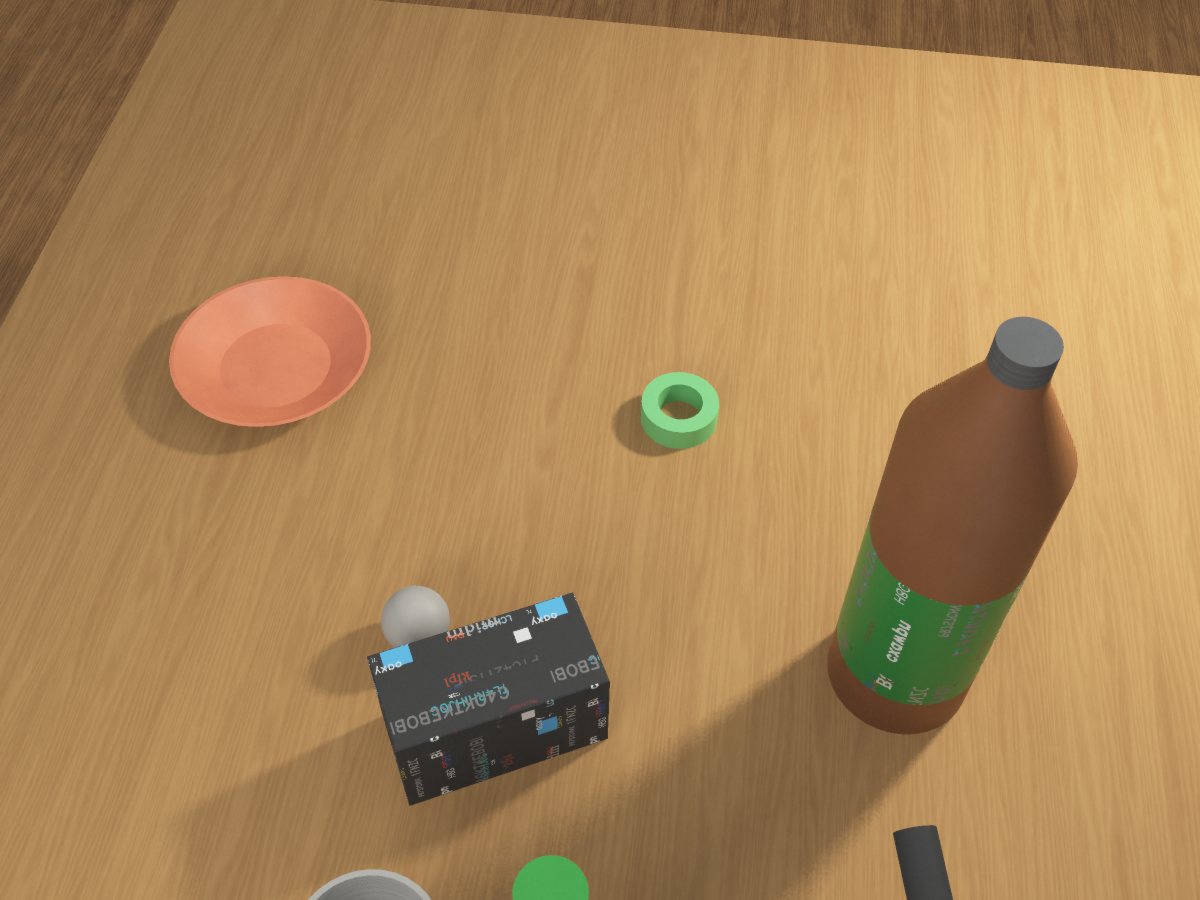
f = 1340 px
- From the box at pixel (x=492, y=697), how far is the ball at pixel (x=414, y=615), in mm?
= 96
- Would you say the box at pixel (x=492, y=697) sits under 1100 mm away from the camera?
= Yes.
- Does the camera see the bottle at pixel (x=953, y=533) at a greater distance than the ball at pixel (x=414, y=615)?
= No.
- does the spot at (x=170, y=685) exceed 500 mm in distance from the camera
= Yes.
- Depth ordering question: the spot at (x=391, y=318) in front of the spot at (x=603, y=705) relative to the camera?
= No.
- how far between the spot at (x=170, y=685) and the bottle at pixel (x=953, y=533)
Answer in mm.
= 487
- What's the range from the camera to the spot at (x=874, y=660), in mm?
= 768
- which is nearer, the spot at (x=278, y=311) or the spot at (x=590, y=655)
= spot at (x=590, y=655)
